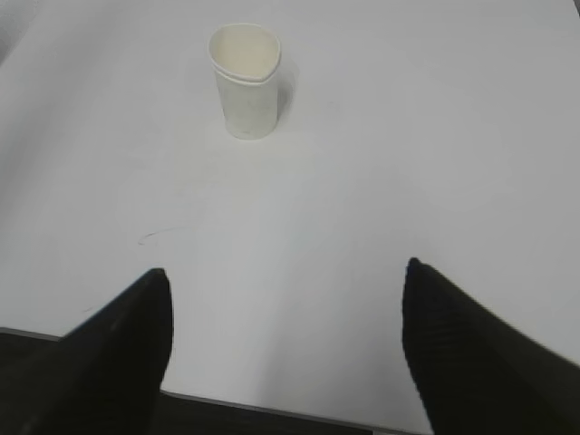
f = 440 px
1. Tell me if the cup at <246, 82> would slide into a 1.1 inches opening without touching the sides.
no
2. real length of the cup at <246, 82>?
4 inches
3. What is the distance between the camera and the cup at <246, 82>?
15 inches
